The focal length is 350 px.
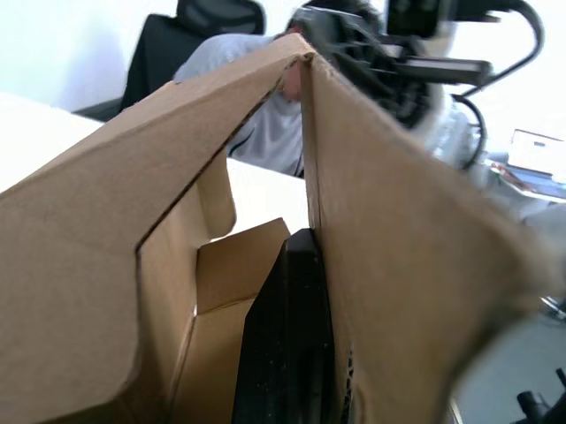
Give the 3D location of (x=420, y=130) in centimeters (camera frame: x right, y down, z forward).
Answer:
(8.0, -4.7, 20.3)

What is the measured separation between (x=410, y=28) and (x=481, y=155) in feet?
0.44

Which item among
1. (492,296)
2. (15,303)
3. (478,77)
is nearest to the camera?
(492,296)

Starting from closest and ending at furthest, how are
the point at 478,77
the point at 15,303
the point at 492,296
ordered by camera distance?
the point at 492,296
the point at 15,303
the point at 478,77

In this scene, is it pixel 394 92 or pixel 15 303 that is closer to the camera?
pixel 15 303

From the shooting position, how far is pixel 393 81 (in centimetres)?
18.5

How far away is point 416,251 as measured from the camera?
0.146 feet

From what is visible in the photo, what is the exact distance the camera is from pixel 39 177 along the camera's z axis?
62 millimetres

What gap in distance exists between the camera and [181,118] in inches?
2.16

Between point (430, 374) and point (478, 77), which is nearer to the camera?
point (430, 374)

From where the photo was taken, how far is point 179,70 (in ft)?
2.55

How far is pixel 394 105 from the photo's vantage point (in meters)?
0.18

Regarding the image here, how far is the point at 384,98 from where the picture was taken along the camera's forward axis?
0.606 feet

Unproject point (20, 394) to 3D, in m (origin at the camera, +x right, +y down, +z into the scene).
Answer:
(-0.043, 0.030, 0.057)

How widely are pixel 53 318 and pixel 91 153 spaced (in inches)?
1.14

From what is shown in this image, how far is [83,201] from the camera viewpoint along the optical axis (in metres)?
0.06

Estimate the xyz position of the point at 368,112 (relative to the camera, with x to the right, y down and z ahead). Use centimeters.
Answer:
(1.3, -1.5, 5.4)

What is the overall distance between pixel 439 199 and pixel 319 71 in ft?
0.12

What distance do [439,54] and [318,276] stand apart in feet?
0.60

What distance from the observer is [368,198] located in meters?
0.06

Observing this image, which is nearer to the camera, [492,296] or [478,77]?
[492,296]
